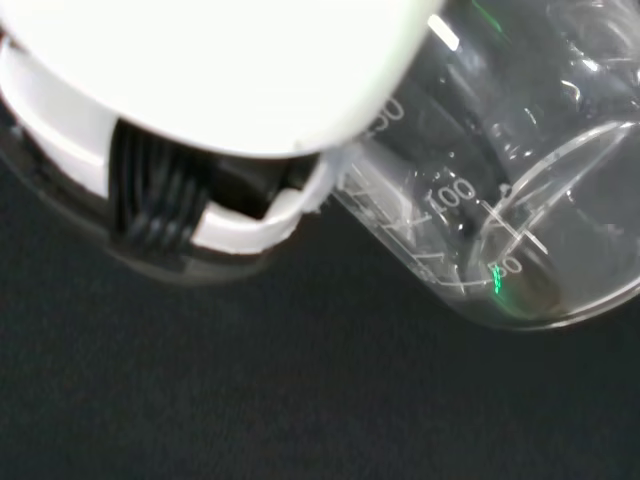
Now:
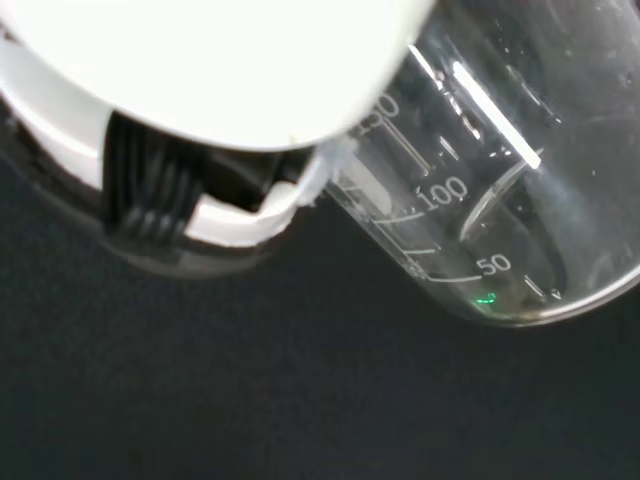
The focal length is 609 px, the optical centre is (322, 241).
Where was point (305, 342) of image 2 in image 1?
[336, 415]
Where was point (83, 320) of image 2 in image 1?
[92, 373]
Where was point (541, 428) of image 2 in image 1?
out of view
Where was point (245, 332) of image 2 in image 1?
[267, 398]
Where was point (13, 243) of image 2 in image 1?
[28, 287]
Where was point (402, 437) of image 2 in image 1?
out of view
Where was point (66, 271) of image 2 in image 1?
[78, 319]
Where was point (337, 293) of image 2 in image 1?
[373, 358]
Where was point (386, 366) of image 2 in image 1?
[435, 452]
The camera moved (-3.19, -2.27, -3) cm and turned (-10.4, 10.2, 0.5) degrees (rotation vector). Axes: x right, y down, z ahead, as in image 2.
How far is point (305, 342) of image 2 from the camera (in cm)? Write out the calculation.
Same point in image 1: (336, 415)
Lens distortion: small
Corrected for the turn = (336, 415) rotated by (10.4, -10.2, -0.5) degrees = (229, 301)
Parallax in x = 229 − 305 = -76 px
Pixels from centre = 229 − 322 = -93 px
Depth = (focal length × move right − pixels from centre × move ahead) ÷ parallax = (609 × (-3.19) − (-93) × (-3)) ÷ (-76) = (-1942.71 − 279) ÷ (-76) = -2221.71 ÷ (-76) = 29.2 cm
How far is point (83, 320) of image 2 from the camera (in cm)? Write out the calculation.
Same point in image 1: (92, 373)
Lens distortion: small
Corrected for the turn = (92, 373) rotated by (10.4, -10.2, -0.5) degrees = (-34, 269)
Parallax in x = -34 − 83 = -117 px
Pixels from centre = -34 − 322 = -356 px
Depth = (focal length × move right − pixels from centre × move ahead) ÷ parallax = (609 × (-3.19) − (-356) × (-3)) ÷ (-117) = (-1942.71 − 1068) ÷ (-117) = -3010.71 ÷ (-117) = 25.7 cm
